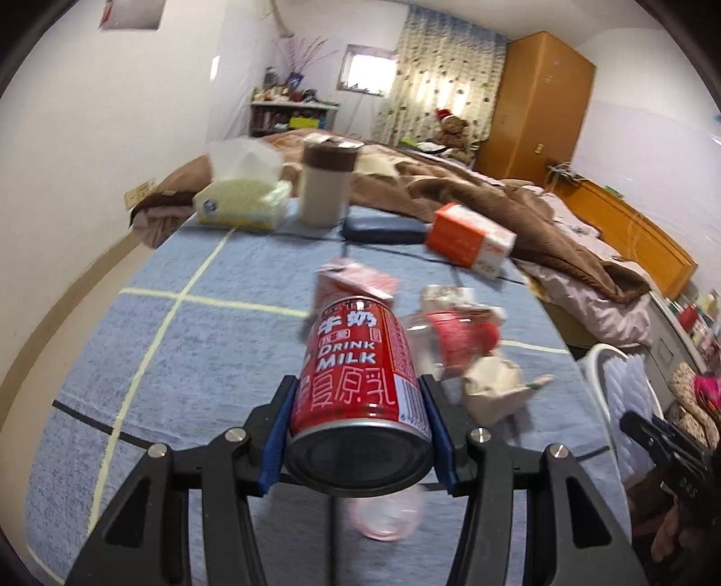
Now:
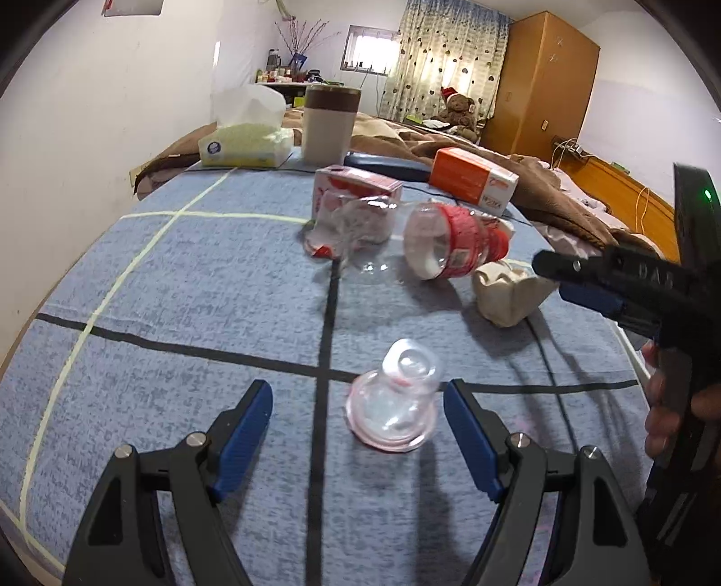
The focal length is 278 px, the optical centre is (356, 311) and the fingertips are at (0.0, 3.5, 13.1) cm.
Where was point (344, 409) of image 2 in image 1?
[350, 513]
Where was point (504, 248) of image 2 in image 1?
[495, 339]
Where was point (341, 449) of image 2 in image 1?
[348, 541]
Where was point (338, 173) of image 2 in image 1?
[339, 276]
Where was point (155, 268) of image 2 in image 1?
[169, 371]
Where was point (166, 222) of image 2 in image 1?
[170, 309]
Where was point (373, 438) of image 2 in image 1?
[372, 532]
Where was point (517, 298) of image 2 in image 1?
[497, 406]
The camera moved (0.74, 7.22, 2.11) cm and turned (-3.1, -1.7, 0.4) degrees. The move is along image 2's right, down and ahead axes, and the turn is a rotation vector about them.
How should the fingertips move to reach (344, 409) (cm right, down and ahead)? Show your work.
In image 1: (350, 513)
Lens distortion: too large to triangulate
Estimated depth ~ 12.8 cm
Right of the camera ~ -0.6 cm
Down from the camera ~ 4.7 cm
Offset = (right, down, depth) - fingertips = (-0.6, 4.7, 12.8) - (0.0, 3.5, 13.1) = (-0.6, 1.2, -0.3) cm
Between the fingers? maybe
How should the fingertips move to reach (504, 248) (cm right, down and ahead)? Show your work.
In image 1: (495, 339)
Lens distortion: too large to triangulate
Estimated depth ~ 21.9 cm
Right of the camera ~ 13.2 cm
Down from the camera ~ -5.6 cm
Offset = (right, down, depth) - fingertips = (13.2, -5.6, 21.9) - (0.0, 3.5, 13.1) = (13.2, -9.1, 8.8) cm
Between the fingers? no
